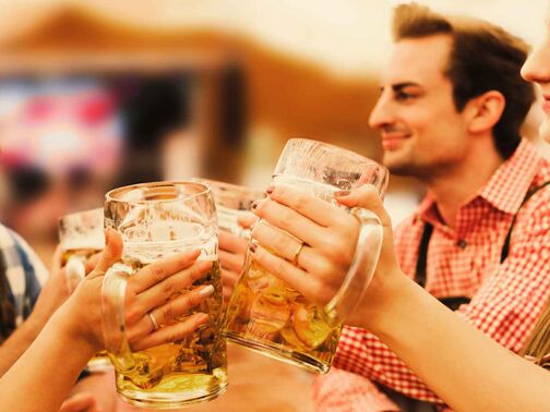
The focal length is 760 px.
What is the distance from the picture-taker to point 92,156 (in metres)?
3.64

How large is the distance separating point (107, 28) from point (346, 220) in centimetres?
321

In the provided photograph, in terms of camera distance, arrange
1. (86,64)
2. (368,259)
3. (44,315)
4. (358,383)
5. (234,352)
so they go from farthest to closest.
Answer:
(86,64) > (234,352) > (358,383) > (44,315) > (368,259)

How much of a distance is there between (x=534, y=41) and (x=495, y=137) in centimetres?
57

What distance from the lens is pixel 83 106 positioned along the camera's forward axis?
142 inches

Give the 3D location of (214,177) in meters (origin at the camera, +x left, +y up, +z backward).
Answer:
(0.32, 0.15, -4.04)

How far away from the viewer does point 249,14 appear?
13.2 ft

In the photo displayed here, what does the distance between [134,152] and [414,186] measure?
4.87 feet

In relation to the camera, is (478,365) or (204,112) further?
(204,112)

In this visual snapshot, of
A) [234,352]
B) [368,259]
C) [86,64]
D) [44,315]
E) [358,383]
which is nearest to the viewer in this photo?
[368,259]

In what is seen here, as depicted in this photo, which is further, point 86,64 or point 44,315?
point 86,64

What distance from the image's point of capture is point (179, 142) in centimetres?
398

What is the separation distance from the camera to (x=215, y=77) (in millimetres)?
4100

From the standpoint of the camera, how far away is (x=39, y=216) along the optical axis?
3.61 m

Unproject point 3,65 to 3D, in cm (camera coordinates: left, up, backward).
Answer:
(127, 65, -349)

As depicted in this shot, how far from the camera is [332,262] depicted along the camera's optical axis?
829mm

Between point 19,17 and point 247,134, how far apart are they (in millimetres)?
1289

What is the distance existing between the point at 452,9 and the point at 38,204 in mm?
2247

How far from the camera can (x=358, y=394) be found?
1640 mm

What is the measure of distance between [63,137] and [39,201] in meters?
0.33

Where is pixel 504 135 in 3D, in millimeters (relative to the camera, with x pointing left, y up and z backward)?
(-607, 186, -2030)

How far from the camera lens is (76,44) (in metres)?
3.69

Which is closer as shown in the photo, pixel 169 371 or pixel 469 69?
pixel 169 371
